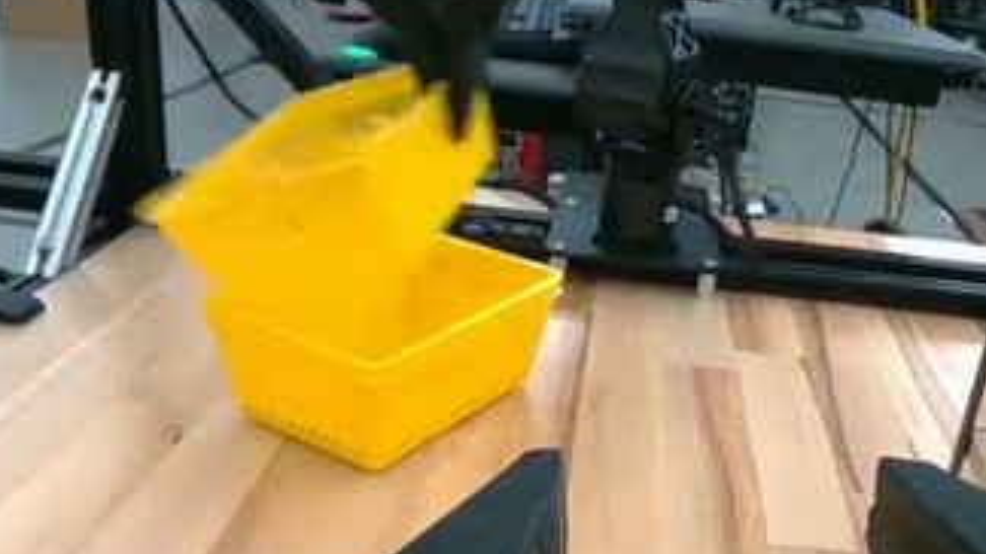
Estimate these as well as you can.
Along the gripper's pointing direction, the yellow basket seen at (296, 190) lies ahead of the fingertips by 31 cm.
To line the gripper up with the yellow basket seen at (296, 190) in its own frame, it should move 16 cm to the left and 4 cm down.
